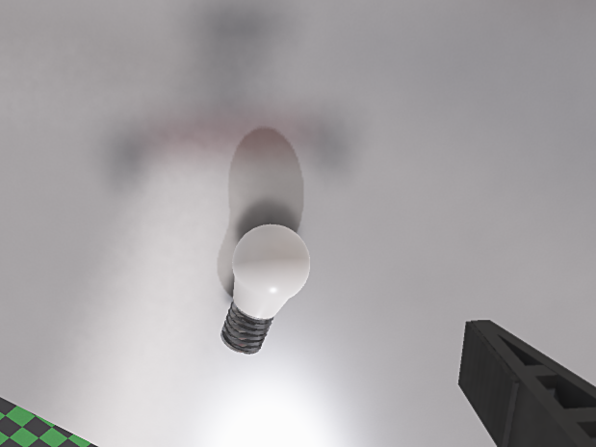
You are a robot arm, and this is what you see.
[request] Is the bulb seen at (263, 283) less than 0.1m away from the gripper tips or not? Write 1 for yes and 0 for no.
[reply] 1
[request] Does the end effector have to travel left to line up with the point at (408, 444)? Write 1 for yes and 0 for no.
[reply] 0
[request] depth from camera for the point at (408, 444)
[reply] I'd say 0.220m.
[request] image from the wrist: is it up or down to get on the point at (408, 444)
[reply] Needs to go down.
